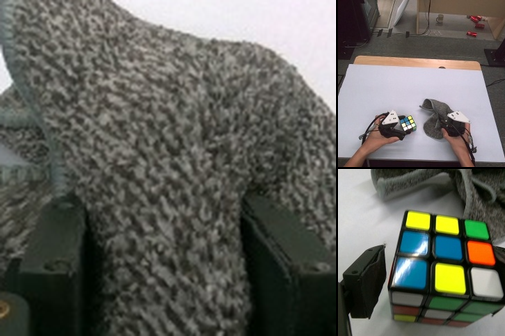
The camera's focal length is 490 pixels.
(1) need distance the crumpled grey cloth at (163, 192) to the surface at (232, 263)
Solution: 1.7 cm
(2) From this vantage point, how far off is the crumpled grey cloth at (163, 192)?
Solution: 8.6 cm
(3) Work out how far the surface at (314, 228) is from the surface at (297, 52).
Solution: 14.0 cm
